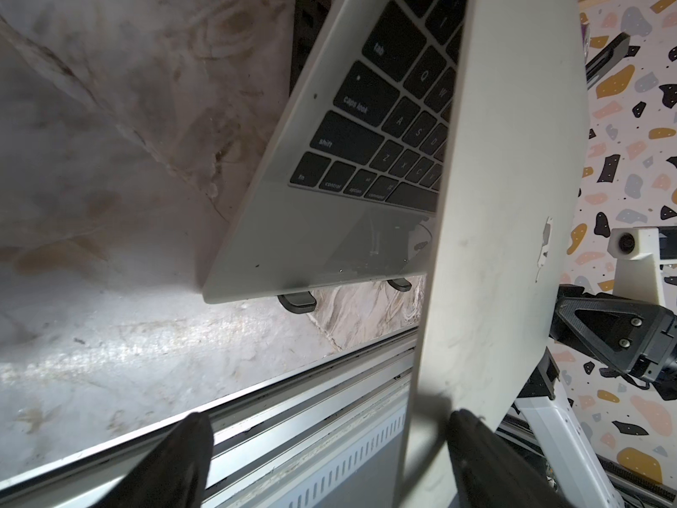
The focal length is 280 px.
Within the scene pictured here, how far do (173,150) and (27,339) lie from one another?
0.360 ft

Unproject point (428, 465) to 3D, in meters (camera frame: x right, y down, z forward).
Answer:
(0.029, 0.064, 0.090)

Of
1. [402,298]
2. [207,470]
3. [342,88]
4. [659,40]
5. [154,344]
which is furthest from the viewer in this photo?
[659,40]

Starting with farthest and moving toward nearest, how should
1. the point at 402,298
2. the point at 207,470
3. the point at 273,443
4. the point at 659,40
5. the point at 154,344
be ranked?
the point at 659,40
the point at 402,298
the point at 273,443
the point at 154,344
the point at 207,470

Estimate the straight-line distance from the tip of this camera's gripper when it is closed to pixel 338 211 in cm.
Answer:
11.2

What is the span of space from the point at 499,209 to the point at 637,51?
77.8 cm

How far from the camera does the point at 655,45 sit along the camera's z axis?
0.557 meters

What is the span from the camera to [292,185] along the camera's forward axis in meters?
0.139

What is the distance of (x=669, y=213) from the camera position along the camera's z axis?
1.806 ft

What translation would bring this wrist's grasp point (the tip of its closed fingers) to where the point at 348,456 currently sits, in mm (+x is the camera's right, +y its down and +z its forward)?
(14, 163, 224)

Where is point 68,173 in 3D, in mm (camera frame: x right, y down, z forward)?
(-126, -35, 131)

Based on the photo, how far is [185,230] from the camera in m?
0.170

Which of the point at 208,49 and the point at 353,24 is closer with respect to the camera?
the point at 353,24

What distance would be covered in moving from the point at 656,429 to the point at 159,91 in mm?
902

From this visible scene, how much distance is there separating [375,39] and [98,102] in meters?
0.133

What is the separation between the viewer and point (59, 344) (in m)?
0.133

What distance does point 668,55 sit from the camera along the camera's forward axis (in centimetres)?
54.8

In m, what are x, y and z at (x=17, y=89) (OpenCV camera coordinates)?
(-0.133, -0.064, 0.117)

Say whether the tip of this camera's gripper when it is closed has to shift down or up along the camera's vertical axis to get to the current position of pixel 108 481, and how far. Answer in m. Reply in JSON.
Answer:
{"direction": "down", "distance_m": 0.067}

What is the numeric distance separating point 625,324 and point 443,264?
345 millimetres

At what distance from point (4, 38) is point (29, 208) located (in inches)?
2.48

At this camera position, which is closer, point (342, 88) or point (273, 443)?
point (342, 88)

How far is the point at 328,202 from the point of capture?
0.535 ft

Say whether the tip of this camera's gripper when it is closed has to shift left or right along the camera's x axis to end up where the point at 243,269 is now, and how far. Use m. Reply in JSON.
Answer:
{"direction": "left", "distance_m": 0.056}

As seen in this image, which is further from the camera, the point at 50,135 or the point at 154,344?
the point at 154,344

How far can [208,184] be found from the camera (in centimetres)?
17.7

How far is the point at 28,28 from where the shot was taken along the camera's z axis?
0.387 feet
